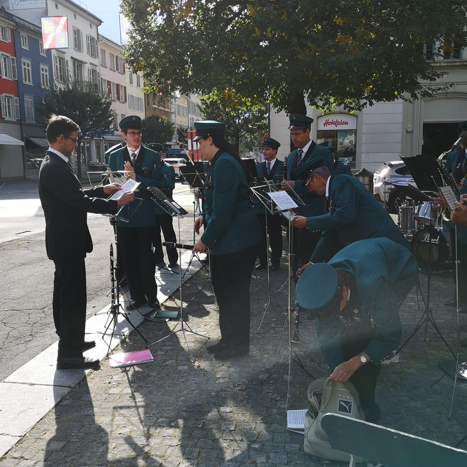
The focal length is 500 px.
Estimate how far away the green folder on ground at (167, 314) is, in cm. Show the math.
Opposite edges: (154, 313), (177, 314)
Physical size ≈ 26.9 cm
Size in pixels = √((177 - 154)² + (314 - 313)²) = 23 px
Distance = focal length · physical size / size in pixels = 500 · 26.9 / 23 = 584.8 cm
